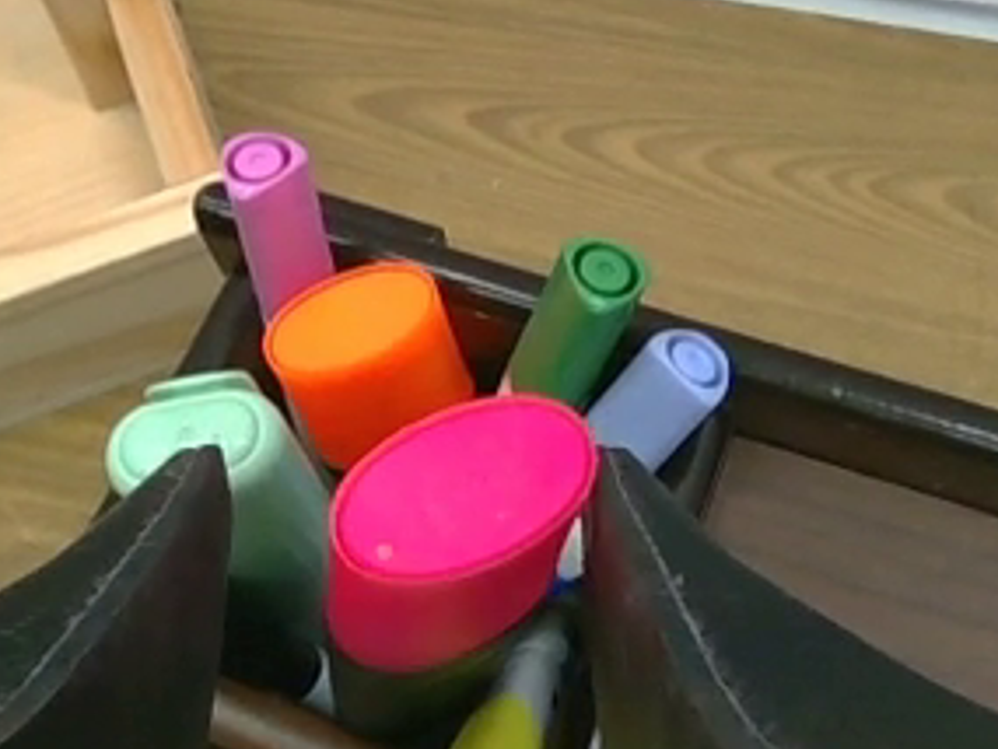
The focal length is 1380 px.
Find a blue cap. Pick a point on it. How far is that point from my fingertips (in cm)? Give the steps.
Where the fingertips would meet: at (401, 483), depth ≈ 14.9 cm
Blue cap: at (670, 390), depth ≈ 18.9 cm
Forward = object depth - fingertip depth = 18.9 - 14.9 = 4.0 cm
Right of the fingertips ≈ 3.5 cm
Down from the fingertips ≈ -0.7 cm
Distance = √(forward² + right² + down²) = √(4.0² + 3.5² + (-0.7)²) = 5.4 cm
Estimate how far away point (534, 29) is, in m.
0.432
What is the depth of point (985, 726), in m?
0.075
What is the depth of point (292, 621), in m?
0.203
